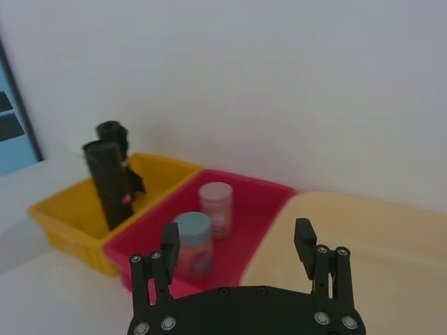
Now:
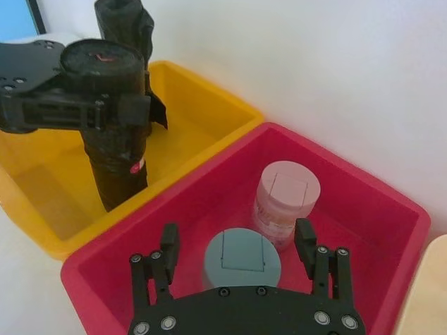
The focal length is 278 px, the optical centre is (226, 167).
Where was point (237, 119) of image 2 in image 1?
[186, 173]
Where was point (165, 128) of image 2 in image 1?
[143, 192]
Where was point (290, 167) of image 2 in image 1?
[214, 184]
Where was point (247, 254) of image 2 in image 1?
[192, 220]
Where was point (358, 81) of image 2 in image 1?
[238, 134]
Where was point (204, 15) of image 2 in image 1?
[154, 121]
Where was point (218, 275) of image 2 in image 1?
[179, 230]
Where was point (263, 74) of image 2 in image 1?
[194, 144]
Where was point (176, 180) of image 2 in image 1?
[153, 205]
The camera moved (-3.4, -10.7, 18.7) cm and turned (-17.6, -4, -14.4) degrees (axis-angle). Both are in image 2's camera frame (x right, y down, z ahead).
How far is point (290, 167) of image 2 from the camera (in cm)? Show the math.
In image 1: (214, 184)
Lens distortion: small
With the camera's turn undone = (214, 184) rotated by (17.6, 4, 14.4) degrees = (240, 97)
Disparity in y = 97 - 167 = -70 px
Pixels from centre = 97 - 167 = -70 px
Depth = (focal length * move down - pixels from centre * move ahead) / disparity = (278 * (-10.7) - (-70) * 18.7) / (-70) = (-2974.6 - (-1309)) / (-70) = -1665.6 / (-70) = 23.8 cm
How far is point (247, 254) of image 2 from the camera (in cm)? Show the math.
In image 1: (192, 220)
Lens distortion: small
With the camera's turn undone = (192, 220) rotated by (17.6, 4, 14.4) degrees = (210, 127)
Disparity in y = 127 - 254 = -127 px
Pixels from centre = 127 - 167 = -40 px
Depth = (focal length * move down - pixels from centre * move ahead) / disparity = (278 * (-10.7) - (-40) * 18.7) / (-127) = (-2974.6 - (-748)) / (-127) = -2226.6 / (-127) = 17.5 cm
